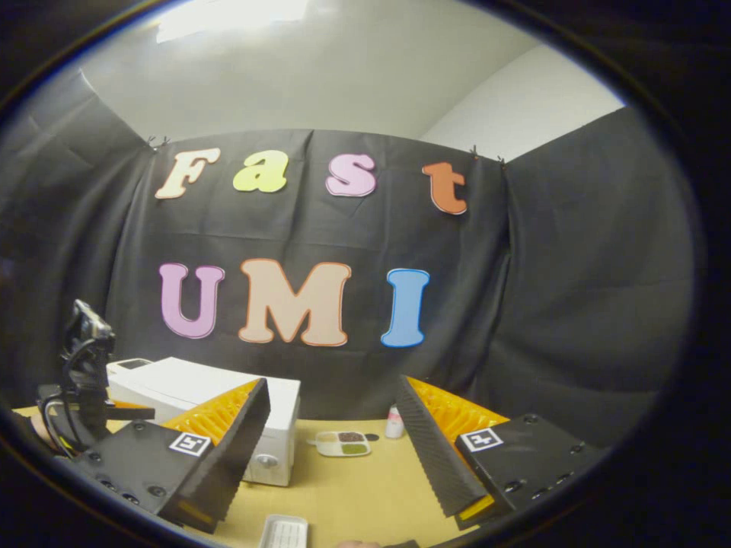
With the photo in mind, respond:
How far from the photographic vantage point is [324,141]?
3.093 feet

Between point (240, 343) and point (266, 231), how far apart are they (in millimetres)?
462

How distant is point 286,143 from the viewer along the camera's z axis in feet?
2.96

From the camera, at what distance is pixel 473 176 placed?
3.473 ft

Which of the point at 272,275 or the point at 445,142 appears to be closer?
the point at 272,275

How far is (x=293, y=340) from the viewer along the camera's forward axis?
0.77 metres

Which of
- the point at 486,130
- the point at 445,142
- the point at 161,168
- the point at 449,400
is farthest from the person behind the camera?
the point at 445,142

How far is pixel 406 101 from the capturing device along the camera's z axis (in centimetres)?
165.5

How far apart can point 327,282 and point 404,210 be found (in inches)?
17.47

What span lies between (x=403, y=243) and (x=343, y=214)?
259 mm

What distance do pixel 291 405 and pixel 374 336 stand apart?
435mm

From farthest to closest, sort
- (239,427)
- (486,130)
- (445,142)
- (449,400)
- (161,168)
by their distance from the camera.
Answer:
(445,142), (486,130), (161,168), (449,400), (239,427)

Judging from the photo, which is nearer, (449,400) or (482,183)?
(449,400)

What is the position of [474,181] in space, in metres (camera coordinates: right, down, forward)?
(0.557, -0.515, 1.048)

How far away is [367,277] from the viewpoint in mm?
853

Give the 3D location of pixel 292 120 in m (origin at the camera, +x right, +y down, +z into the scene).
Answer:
(-0.598, -1.581, 1.715)

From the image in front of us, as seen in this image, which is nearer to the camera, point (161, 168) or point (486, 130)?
point (161, 168)

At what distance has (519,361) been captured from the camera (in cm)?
73.9

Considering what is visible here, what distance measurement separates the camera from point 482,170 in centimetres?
105.9

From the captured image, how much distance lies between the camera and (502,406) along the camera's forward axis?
711mm

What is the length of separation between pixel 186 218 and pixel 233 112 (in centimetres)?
146.1

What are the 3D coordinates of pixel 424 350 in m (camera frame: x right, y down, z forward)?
(0.227, 0.319, 0.852)

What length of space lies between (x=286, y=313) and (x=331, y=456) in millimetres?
549
